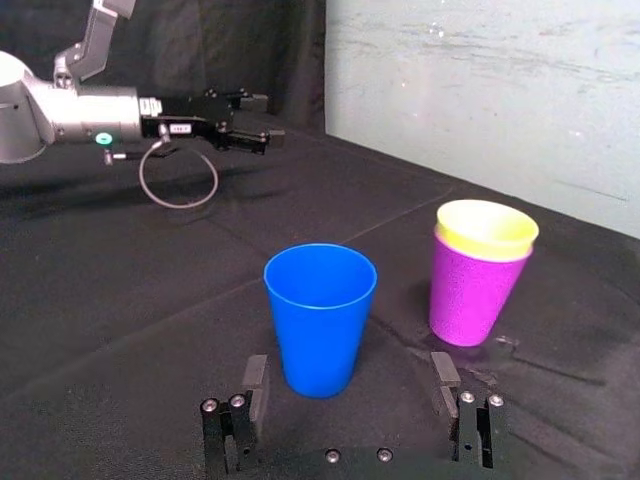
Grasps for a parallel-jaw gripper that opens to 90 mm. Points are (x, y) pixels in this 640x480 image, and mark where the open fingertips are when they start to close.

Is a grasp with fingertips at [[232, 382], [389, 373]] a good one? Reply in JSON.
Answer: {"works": false, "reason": "slips"}

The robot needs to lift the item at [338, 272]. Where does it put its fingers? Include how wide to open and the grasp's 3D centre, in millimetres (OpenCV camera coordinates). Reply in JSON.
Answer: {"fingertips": [[248, 310], [389, 314]], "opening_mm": 84, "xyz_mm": [-3, 40, 236]}

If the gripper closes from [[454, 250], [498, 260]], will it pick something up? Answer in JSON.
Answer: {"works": false, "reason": "too_narrow"}

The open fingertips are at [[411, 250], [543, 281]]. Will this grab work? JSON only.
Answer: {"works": true}

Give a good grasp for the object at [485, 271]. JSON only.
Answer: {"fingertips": [[416, 241], [542, 271]]}

